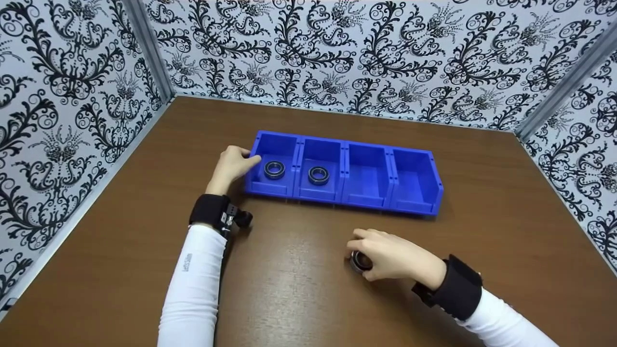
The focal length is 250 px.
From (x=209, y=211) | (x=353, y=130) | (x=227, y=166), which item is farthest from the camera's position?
(x=353, y=130)

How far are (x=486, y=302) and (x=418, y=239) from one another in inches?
6.88

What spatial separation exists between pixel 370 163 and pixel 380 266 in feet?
0.96

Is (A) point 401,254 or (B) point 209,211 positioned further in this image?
(B) point 209,211

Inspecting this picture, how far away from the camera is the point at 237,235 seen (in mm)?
510

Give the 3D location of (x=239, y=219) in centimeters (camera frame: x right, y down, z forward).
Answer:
(-13.1, 9.4, 48.9)

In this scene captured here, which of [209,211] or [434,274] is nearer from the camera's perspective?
[434,274]

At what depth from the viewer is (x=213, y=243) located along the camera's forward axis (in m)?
0.42

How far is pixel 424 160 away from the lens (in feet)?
2.06

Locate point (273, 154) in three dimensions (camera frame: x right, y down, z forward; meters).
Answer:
(-0.085, -0.041, 0.633)

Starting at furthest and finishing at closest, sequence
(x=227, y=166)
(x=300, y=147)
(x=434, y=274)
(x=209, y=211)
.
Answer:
(x=300, y=147)
(x=227, y=166)
(x=209, y=211)
(x=434, y=274)

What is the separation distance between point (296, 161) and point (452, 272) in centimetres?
35.0

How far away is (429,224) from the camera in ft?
1.81

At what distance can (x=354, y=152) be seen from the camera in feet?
2.04

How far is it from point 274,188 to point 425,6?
0.56m

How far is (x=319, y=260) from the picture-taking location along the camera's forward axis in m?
0.49

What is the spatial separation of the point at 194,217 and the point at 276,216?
0.565 feet

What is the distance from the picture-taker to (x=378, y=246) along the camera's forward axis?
1.313 feet

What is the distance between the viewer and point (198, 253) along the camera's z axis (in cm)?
39.5

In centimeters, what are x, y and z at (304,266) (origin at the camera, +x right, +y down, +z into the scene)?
(-0.4, 18.1, 47.8)

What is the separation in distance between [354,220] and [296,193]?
14.1 cm

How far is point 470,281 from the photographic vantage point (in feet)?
1.15
